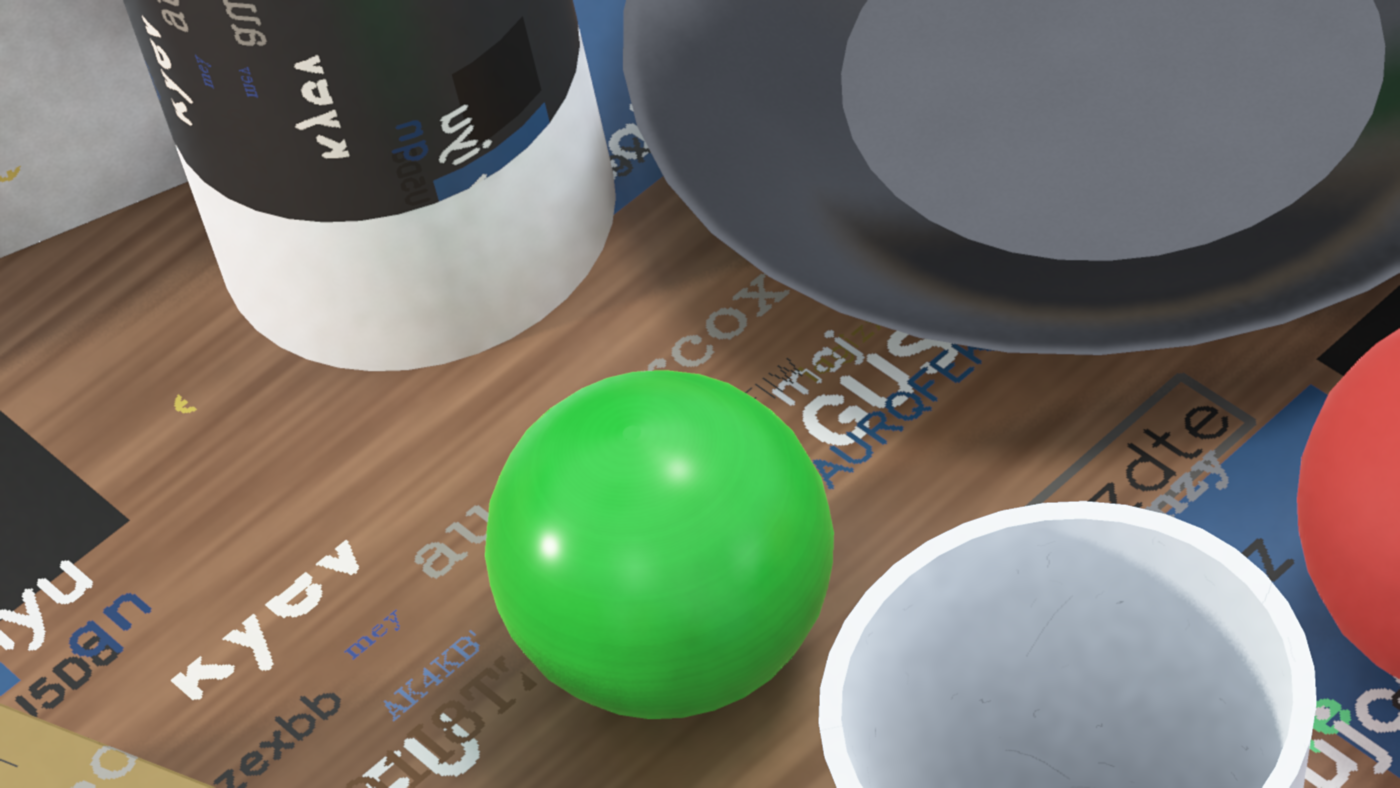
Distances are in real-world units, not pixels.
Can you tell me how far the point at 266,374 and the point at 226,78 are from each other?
0.07 metres

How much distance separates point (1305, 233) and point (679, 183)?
0.11 meters

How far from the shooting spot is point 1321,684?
2.001 feet

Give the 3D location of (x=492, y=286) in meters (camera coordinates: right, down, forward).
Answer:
(-0.037, -0.019, 0.674)

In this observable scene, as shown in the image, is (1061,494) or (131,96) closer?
(1061,494)

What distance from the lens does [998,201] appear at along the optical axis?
68.4 cm

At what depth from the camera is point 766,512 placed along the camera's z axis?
1.938ft

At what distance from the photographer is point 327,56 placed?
624 millimetres

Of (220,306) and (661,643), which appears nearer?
(661,643)

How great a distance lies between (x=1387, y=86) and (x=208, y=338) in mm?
222

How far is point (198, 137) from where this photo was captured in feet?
2.15

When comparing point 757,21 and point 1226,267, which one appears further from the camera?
point 757,21

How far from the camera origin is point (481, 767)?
0.62 m

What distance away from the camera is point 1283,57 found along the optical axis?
69.8 cm

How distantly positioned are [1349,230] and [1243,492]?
0.05 meters

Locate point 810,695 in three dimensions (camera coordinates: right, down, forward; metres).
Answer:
(0.018, 0.050, 0.624)

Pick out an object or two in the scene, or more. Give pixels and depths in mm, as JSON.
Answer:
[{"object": "ball", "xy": [659, 544], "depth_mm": 584}]

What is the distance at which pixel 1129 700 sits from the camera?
21.52 inches
